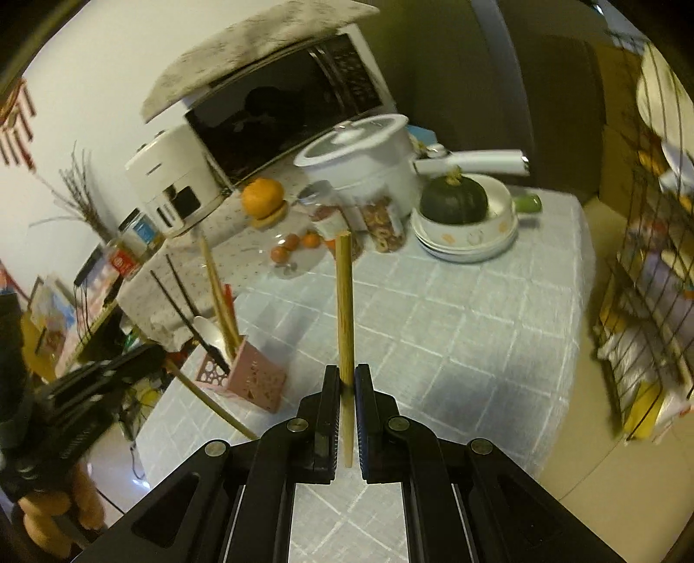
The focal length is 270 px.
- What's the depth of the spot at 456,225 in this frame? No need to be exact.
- 0.32 metres
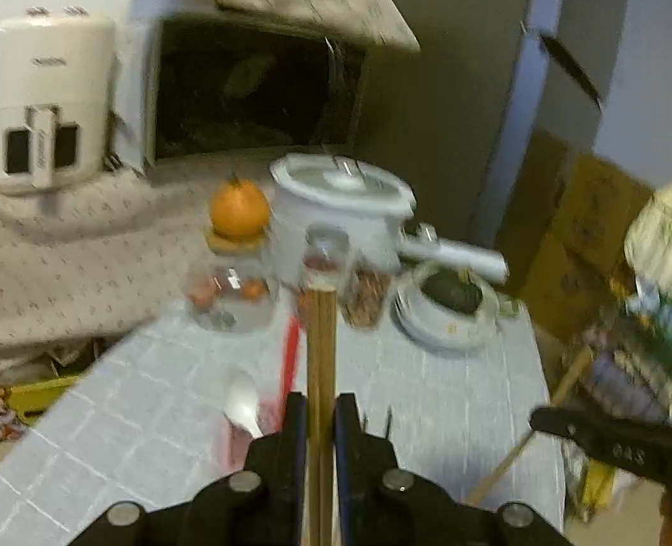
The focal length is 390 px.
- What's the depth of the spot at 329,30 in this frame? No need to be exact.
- 0.64 metres
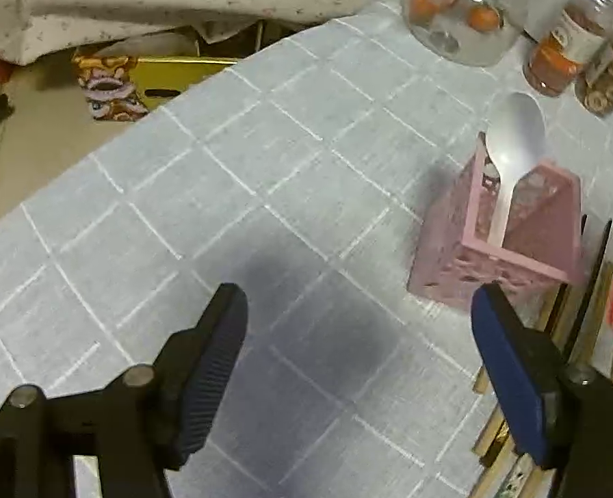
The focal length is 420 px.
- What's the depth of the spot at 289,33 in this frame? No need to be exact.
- 0.58 metres
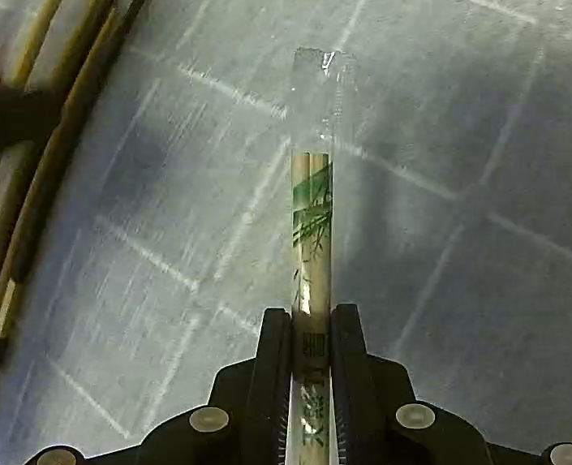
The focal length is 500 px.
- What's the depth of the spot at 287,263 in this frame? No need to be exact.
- 0.17 metres
